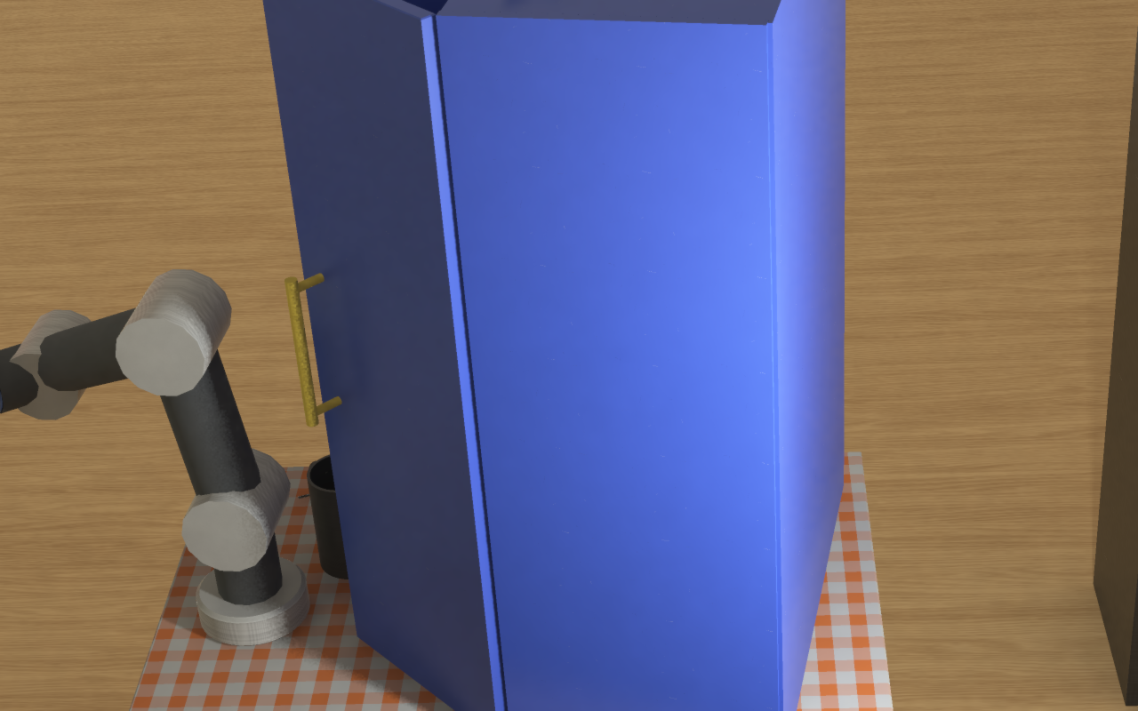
true distance the point at (548, 207) to the point at (178, 541)	2.4 metres
measured distance the point at (11, 445) to the point at (492, 677)	2.5 metres
direct distance the point at (311, 533)–the point at (202, 664)	0.2 metres
depth reading for the point at (548, 207)	1.6 metres
shallower of the point at (808, 152) and the point at (202, 664)	the point at (808, 152)
nearest pick (the point at (178, 541), the point at (492, 677))	the point at (492, 677)
